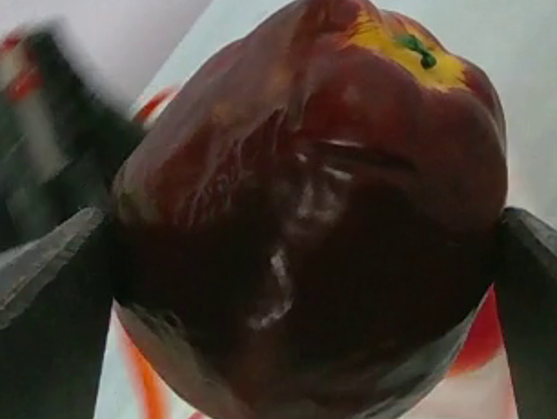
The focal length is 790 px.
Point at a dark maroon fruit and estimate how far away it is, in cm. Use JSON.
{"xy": [315, 204], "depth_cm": 11.2}
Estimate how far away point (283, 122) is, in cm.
11.5
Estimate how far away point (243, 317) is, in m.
0.118
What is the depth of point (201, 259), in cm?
12.0
